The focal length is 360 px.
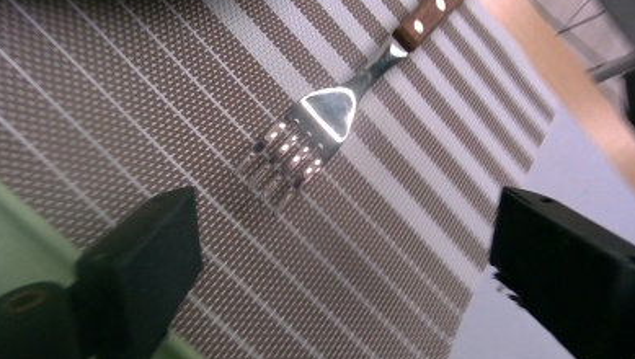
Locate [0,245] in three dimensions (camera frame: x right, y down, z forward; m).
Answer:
(-0.076, 0.016, 0.084)

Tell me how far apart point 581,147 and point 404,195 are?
0.16 metres

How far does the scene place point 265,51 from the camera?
0.13m

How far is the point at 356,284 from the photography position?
0.422 ft

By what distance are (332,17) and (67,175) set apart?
116 mm

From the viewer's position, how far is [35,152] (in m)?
0.09

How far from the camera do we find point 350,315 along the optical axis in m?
0.12

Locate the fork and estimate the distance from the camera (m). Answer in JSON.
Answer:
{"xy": [319, 128], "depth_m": 0.136}

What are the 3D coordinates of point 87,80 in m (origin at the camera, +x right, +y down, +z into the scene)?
(-0.067, -0.029, 0.102)

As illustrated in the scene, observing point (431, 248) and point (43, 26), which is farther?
point (431, 248)

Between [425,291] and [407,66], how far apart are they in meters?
0.10

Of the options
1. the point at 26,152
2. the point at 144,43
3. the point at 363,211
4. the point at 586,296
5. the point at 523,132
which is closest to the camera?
the point at 586,296

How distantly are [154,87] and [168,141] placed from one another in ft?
0.06

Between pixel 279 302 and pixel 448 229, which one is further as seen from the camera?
pixel 448 229

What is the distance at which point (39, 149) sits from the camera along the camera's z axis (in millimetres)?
93

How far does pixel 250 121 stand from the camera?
0.405 feet

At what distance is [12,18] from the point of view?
0.10 meters

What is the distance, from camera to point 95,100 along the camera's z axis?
102mm
